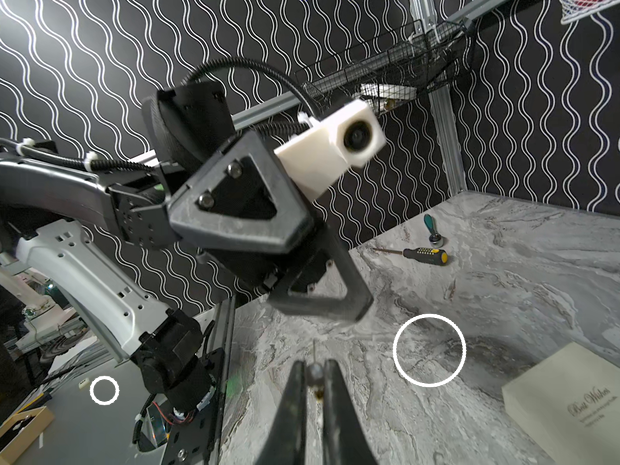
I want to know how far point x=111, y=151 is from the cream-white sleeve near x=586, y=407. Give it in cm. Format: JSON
{"answer_cm": 87.7}

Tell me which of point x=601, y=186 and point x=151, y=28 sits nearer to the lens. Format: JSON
{"answer": "point x=601, y=186"}

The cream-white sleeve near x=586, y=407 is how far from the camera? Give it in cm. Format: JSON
{"answer_cm": 21.6}

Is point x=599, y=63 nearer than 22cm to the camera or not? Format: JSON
{"answer": false}

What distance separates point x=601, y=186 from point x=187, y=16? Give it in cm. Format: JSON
{"answer_cm": 90.1}

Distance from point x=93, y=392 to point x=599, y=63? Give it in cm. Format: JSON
{"answer_cm": 116.0}

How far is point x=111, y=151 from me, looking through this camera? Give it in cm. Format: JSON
{"answer_cm": 62.9}

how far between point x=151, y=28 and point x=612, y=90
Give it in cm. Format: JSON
{"answer_cm": 88.1}

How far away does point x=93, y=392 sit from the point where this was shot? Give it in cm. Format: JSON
{"answer_cm": 62.8}

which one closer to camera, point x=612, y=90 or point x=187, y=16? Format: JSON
{"answer": "point x=612, y=90"}

